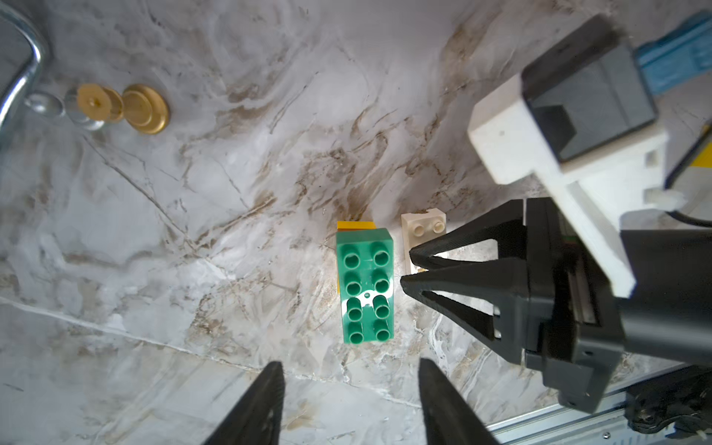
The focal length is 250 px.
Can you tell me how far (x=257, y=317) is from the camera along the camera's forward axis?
242 mm

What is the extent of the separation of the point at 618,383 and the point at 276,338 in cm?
41.2

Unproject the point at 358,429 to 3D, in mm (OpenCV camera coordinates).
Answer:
(8, 221, 298)

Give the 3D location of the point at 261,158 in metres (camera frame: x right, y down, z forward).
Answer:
(-0.071, -0.054, 0.198)

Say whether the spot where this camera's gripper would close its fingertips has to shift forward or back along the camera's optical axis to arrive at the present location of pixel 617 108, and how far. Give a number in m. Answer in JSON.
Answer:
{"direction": "back", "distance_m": 0.021}

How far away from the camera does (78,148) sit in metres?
0.187

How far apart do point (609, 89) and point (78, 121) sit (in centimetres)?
28.4

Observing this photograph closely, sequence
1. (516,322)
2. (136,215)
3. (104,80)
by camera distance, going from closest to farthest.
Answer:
(516,322)
(104,80)
(136,215)

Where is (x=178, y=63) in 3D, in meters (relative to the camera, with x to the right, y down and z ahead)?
(-0.122, -0.110, 0.176)

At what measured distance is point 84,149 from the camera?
0.616 feet

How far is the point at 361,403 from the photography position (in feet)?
0.937

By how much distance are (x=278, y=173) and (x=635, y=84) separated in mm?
192

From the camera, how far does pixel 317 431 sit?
0.965 feet

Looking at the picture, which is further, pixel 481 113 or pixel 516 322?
pixel 516 322

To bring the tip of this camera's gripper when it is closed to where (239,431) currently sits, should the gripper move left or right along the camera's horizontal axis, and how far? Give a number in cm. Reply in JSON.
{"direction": "left", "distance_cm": 2.9}

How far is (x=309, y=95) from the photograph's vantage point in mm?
187

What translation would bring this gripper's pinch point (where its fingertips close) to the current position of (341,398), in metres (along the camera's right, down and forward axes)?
(-0.011, 0.125, 0.186)

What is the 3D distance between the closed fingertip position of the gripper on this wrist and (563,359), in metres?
0.100

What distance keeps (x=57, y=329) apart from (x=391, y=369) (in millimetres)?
324

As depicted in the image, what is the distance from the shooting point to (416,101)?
19.4cm

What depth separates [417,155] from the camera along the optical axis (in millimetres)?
206

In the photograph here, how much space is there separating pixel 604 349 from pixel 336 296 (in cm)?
18.3

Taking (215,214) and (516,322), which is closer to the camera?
(516,322)

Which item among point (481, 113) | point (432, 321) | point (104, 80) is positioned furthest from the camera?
point (432, 321)

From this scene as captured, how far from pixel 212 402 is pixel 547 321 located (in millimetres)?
317

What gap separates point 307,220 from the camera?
21.6 cm

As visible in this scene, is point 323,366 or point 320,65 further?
point 323,366
